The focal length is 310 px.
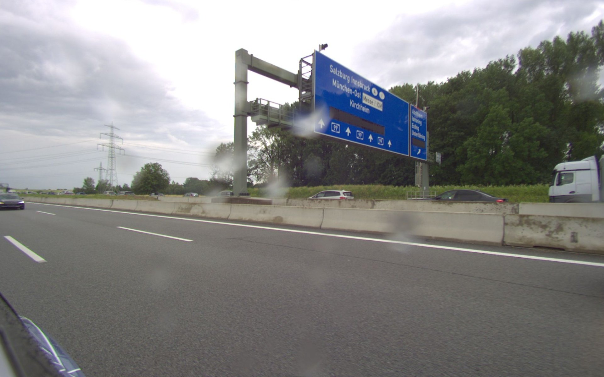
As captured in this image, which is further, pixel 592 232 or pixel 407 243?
pixel 407 243

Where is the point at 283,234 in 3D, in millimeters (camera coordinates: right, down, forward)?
(-470, 1597, 10849)

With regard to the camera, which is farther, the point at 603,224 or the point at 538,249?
the point at 538,249

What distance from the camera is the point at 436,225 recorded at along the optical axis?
941 cm

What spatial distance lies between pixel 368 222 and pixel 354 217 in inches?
22.5

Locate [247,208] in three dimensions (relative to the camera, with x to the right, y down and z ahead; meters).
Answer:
(-2.44, 0.99, 15.37)

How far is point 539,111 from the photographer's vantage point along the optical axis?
56941 millimetres

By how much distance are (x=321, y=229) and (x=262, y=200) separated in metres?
6.30

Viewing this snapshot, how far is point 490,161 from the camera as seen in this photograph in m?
60.7

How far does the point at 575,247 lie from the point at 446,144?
242 feet

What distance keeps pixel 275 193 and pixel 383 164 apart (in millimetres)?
26441

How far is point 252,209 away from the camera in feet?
49.6

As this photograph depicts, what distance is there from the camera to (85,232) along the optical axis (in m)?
12.0

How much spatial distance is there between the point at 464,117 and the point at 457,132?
10.4 ft

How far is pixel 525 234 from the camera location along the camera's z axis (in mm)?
4605

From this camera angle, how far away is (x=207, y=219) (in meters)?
16.8

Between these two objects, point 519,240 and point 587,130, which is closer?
point 519,240

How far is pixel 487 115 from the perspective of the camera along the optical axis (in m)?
61.6

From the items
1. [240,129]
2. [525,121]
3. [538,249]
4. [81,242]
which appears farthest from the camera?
[525,121]

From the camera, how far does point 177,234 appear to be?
36.3 ft

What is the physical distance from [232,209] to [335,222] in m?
6.46

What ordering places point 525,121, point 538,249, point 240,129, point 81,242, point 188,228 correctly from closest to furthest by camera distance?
point 538,249 < point 81,242 < point 188,228 < point 240,129 < point 525,121

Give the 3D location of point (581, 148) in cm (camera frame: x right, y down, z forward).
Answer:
(5260, -700, 5818)
